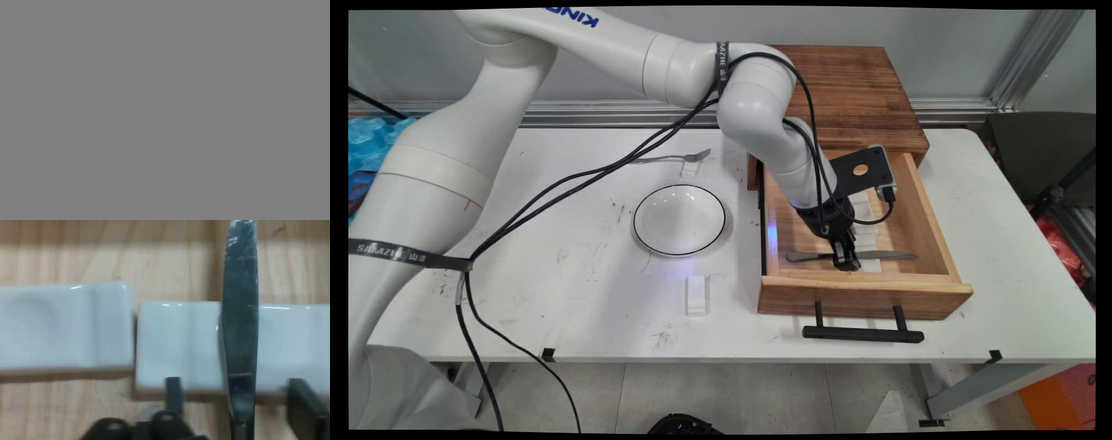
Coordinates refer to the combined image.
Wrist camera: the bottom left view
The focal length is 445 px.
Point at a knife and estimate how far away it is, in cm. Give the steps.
Location: (239, 290)
Edge pixels: (221, 323), (257, 323)
Span in the image = 257 − 221 = 36 px
Physical span ≈ 1.7 cm
Distance = focal length × physical span ÷ span in the image = 445 × 1.7 ÷ 36 = 21.0 cm
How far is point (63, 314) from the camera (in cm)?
22.8
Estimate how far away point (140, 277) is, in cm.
25.3
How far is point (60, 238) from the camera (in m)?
0.262
